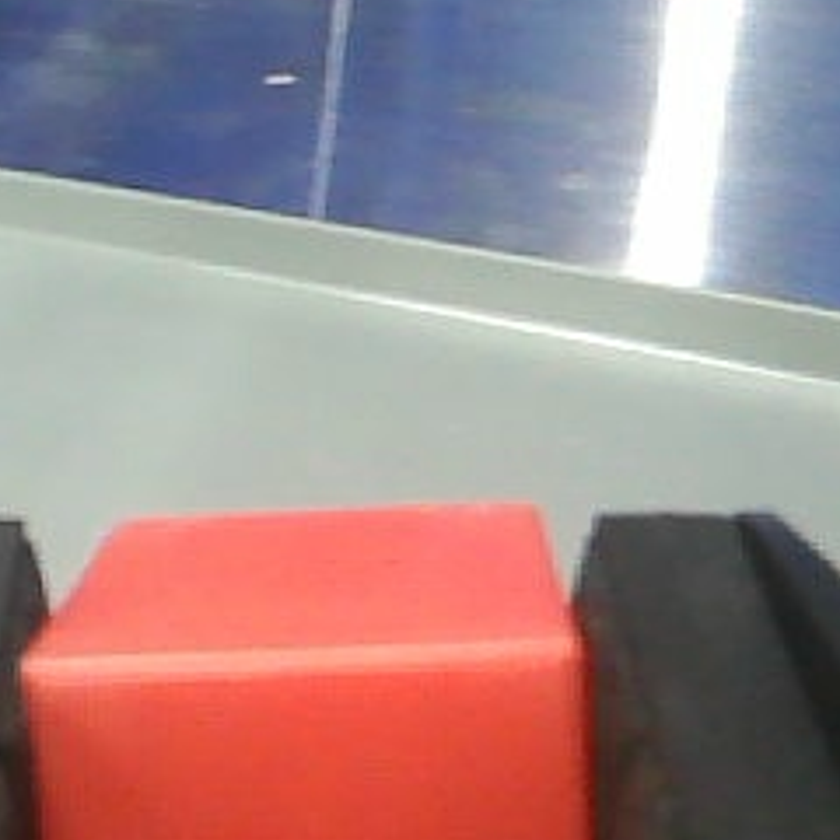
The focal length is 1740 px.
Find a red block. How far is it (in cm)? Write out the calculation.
Position in the image: (313, 722)
Edge pixels: (39, 796), (585, 783)
Apparent size = √((585 - 39)² + (796 - 783)²) = 546 px
Actual size ≈ 3.2 cm
Distance = focal length · actual size / apparent size = 1740 · 3.2 / 546 = 10.2 cm
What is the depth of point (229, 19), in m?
0.59
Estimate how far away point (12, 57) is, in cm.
58.7
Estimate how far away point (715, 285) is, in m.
0.46
